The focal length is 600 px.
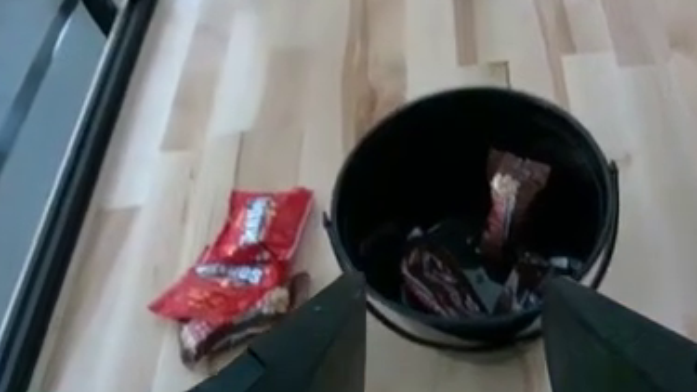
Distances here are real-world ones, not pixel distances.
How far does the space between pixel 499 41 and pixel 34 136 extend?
1772mm

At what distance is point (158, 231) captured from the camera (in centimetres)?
49.6

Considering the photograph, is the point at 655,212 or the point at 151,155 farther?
the point at 151,155

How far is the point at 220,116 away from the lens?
549 millimetres

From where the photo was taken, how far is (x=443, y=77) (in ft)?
1.678

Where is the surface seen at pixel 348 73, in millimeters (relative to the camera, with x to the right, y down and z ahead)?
(1, -110, 541)

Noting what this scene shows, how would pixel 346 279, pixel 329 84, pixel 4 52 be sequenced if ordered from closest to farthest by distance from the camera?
pixel 346 279 → pixel 329 84 → pixel 4 52

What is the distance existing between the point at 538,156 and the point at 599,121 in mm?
127

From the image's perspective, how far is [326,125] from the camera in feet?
1.687

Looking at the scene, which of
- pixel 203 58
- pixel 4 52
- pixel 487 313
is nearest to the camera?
pixel 487 313

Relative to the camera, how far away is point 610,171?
0.295 m

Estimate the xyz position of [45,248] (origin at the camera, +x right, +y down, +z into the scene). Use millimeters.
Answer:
(-239, 41, 498)

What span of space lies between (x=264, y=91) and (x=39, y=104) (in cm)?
171.4

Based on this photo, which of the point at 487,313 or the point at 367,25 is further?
the point at 367,25

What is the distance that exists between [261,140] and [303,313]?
44.4 cm

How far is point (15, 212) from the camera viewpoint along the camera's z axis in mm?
1755

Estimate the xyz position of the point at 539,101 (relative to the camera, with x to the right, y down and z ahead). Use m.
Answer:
(0.108, -0.054, 0.332)

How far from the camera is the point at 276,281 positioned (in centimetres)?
42.6

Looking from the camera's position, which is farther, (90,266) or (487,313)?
(90,266)

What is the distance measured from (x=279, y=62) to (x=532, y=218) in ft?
0.984

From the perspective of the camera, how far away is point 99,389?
0.434 m

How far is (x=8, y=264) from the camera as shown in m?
1.657

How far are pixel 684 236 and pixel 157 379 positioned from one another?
1.224 feet
